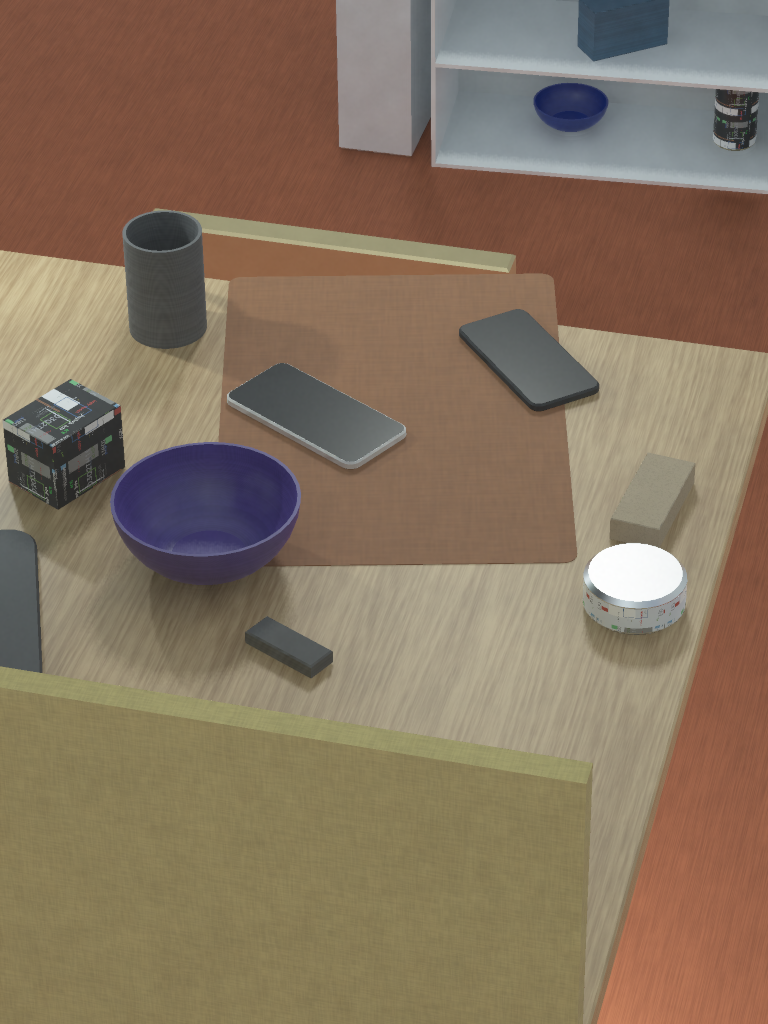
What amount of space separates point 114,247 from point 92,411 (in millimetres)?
1933

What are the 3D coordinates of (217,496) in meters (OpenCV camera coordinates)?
(-0.142, -0.013, 2.692)

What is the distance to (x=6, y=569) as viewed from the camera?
2.632 metres

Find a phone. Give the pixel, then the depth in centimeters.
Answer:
(528, 360), 287.2 centimeters

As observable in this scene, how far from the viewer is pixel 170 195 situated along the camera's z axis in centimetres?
473.1

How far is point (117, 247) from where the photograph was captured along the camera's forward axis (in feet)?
15.145

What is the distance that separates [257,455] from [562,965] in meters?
0.749

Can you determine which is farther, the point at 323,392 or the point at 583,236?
the point at 583,236

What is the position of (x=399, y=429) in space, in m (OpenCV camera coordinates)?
(0.014, -0.073, 2.788)

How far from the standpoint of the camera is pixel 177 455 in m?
2.680

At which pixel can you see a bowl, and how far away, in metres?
(206, 511), 2.690 metres

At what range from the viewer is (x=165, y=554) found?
2.563 m

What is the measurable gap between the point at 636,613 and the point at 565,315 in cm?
194.3

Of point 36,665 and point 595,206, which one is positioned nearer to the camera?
point 36,665

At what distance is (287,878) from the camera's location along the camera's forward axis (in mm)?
2062

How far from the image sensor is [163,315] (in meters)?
2.887

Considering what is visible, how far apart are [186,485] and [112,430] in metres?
0.090

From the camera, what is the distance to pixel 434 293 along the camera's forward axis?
9.768 ft

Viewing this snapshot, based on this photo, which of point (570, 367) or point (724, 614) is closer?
point (570, 367)
